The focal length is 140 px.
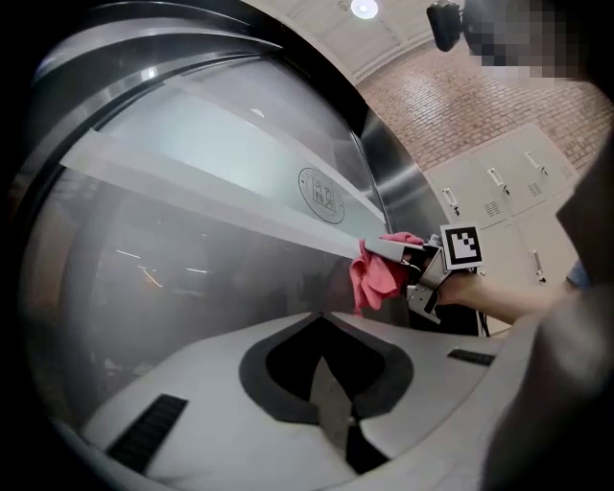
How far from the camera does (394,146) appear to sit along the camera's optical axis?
66.8cm

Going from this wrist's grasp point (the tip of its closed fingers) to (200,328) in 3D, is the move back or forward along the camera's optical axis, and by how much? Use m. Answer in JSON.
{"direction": "back", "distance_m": 0.022}

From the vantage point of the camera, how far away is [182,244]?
98 millimetres

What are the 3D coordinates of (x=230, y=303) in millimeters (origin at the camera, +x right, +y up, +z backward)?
(-72, -54, -112)

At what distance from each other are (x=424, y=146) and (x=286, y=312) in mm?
1777

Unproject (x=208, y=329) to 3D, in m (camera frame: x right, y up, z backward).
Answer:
(-0.085, -0.071, -0.092)

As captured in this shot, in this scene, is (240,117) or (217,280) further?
(240,117)

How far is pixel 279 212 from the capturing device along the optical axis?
18.3cm

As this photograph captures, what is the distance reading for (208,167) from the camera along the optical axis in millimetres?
130

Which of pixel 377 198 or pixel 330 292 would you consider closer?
pixel 330 292

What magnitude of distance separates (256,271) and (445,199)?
0.905 metres

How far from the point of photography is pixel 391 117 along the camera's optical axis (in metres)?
1.401

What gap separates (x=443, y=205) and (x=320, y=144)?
0.694 m

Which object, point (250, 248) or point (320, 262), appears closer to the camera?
point (250, 248)

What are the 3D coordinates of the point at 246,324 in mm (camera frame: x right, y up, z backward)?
(-61, -75, -115)

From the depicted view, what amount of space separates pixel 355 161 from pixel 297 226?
51.6 cm

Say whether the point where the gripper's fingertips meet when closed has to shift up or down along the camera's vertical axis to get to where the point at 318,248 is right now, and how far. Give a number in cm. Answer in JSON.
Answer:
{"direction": "up", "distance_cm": 4.5}

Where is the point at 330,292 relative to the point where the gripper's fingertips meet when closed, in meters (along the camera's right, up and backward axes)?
(0.017, -0.019, -0.092)

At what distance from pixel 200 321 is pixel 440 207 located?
741mm

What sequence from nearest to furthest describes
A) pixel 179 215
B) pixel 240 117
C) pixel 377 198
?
pixel 179 215
pixel 240 117
pixel 377 198

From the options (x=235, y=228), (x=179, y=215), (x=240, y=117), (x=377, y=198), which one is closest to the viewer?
(x=179, y=215)

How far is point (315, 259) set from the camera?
0.201m

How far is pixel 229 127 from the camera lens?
0.533 ft

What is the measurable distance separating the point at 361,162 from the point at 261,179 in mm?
616

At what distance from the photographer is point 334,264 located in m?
0.228

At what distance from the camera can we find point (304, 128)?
331mm

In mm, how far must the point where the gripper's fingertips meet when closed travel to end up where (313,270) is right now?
84
